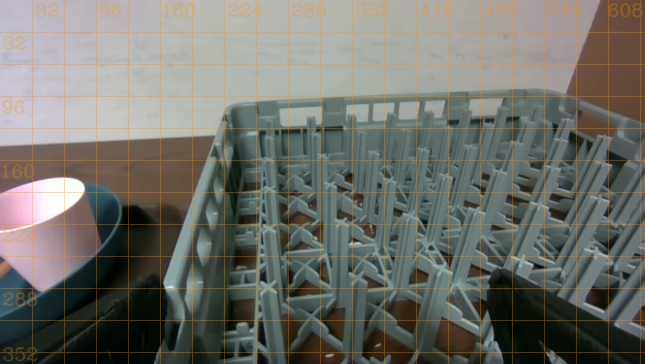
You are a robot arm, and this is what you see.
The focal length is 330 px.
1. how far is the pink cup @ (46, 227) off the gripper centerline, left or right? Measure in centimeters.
21 cm to the left.
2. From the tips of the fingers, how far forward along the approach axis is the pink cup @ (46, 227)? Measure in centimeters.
14 cm.
